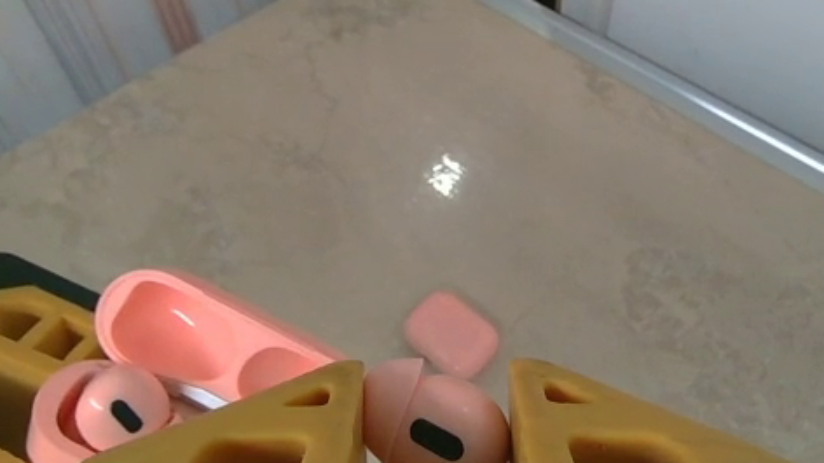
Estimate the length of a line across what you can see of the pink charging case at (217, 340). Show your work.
Actual span ≈ 1.9 cm
Endpoints: (199, 389), (234, 297)
Span in pixels = √((234 − 199)² + (389 − 297)²) = 98 px
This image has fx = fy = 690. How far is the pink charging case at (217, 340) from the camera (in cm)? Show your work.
Distance = focal length × actual span / span in pixels = 690 × 1.9 / 98 = 13.4 cm
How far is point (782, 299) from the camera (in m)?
0.472
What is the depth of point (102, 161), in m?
0.587
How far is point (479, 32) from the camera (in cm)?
68.1
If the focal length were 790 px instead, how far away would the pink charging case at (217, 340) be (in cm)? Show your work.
Distance = focal length × actual span / span in pixels = 790 × 1.9 / 98 = 15.3 cm
